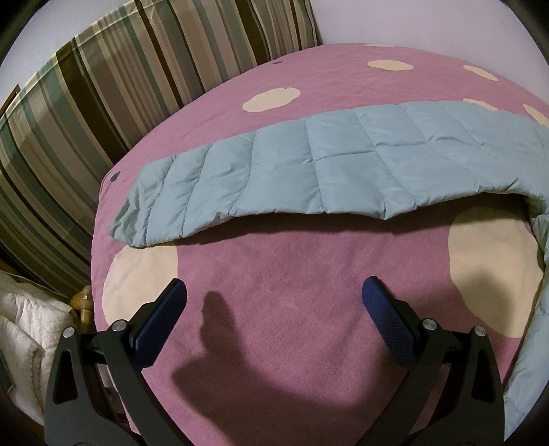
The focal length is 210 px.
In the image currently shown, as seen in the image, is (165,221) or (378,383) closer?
(378,383)

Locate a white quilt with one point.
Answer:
[24,326]

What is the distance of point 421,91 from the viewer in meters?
0.223

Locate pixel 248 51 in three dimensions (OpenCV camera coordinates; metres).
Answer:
(-0.097, -0.620, 0.577)

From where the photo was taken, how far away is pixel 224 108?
37.4cm

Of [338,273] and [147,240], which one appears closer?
[338,273]

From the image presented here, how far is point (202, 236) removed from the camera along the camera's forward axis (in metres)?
0.158

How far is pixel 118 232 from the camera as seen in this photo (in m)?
0.175

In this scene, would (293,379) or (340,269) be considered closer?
(293,379)

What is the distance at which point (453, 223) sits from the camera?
10.4cm

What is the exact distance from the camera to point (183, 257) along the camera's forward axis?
0.496 ft

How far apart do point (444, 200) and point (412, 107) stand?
140mm

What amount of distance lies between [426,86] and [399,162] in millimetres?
275

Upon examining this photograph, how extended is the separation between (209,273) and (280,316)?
59 millimetres

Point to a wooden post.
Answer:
[82,302]

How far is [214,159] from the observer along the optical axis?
0.205 meters

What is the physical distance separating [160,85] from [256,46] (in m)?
0.386

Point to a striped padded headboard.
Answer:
(103, 86)

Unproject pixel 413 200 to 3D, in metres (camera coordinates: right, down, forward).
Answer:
(0.078, -0.011, 0.099)

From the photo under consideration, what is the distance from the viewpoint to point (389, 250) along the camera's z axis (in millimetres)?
113
